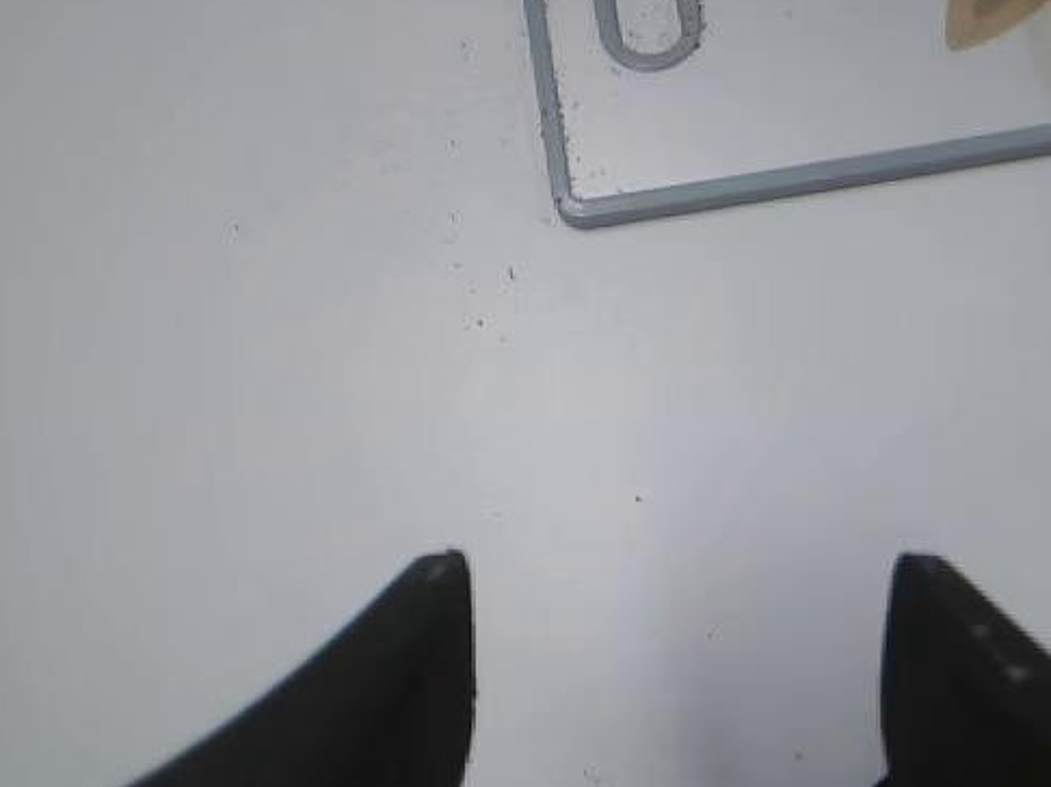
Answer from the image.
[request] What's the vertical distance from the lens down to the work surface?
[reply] 378 mm
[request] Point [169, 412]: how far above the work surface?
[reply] 0 mm
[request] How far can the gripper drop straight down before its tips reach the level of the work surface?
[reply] 254 mm
